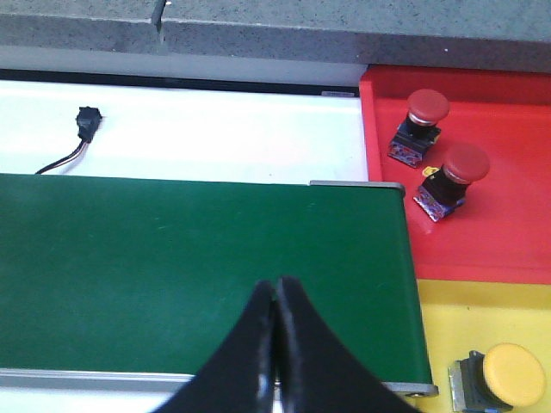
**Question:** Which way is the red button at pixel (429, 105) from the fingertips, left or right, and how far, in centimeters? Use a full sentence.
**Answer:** The off-center distance of the red button at pixel (429, 105) from the gripper centerline is 13.6 cm right.

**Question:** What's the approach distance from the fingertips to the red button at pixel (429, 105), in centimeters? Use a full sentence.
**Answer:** The approach depth from the fingertips to the red button at pixel (429, 105) is about 29.2 cm.

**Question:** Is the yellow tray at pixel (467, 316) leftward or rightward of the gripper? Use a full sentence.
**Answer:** With the gripper as reference, the yellow tray at pixel (467, 316) sits to the right.

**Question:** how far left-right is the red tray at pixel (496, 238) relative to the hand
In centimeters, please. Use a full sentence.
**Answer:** The side offset from the fingertips to the red tray at pixel (496, 238) works out to 20.3 cm right.

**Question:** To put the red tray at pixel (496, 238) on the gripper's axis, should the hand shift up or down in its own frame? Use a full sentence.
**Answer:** In the gripper's own frame, the vertical direction toward the red tray at pixel (496, 238) is down.

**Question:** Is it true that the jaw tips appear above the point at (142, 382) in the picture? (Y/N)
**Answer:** Y.

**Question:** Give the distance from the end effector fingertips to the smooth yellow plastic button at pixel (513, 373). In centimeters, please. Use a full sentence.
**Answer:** The straight-line distance between the gripper tips and the smooth yellow plastic button at pixel (513, 373) is 22.2 cm.

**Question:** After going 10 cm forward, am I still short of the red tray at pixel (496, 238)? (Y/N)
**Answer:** Y.

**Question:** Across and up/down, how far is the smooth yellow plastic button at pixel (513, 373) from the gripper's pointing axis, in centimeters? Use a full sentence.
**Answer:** The alignment correction needed for the smooth yellow plastic button at pixel (513, 373) in the gripper's own frame is 14.5 cm right and 12.5 cm down.

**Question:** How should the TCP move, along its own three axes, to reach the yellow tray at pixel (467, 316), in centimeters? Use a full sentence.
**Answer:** The TCP reaches the yellow tray at pixel (467, 316) after a tool-frame translation of 16.0 cm right, 15.0 cm down and 20.6 cm forward.

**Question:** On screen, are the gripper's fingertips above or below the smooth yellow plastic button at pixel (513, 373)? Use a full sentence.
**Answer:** The gripper's fingertips appear above the smooth yellow plastic button at pixel (513, 373) in the photo.

